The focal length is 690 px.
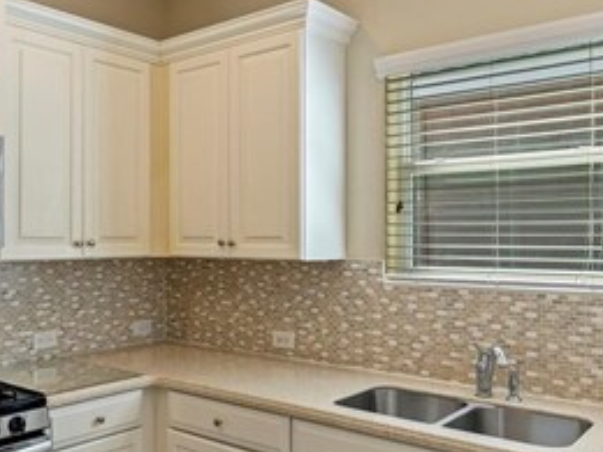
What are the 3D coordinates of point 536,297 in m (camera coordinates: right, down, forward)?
(0.79, 0.25, 2.45)

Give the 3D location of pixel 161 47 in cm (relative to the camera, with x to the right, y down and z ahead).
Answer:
(-66, -82, 315)

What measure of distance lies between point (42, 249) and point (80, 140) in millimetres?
492

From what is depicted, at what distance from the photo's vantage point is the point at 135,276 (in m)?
3.38

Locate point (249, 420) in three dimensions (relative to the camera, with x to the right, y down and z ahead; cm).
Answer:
(-19, 69, 243)

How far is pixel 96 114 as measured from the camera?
2906 millimetres

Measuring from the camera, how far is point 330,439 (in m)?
2.23

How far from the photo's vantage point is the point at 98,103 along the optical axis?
2917mm

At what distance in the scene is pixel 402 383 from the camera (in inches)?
103

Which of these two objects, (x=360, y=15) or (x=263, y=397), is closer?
(x=263, y=397)

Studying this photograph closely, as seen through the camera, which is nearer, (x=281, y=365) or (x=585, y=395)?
(x=585, y=395)

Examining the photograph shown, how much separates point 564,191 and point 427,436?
1007 mm

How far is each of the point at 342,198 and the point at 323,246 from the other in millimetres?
247

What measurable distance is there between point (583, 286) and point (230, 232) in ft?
4.45

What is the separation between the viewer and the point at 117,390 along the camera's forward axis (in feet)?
8.40

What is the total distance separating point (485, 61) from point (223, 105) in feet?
3.48

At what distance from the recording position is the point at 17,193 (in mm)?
2581

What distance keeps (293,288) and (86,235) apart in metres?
0.92

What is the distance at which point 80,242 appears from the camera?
2821 mm

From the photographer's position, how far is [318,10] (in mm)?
2752
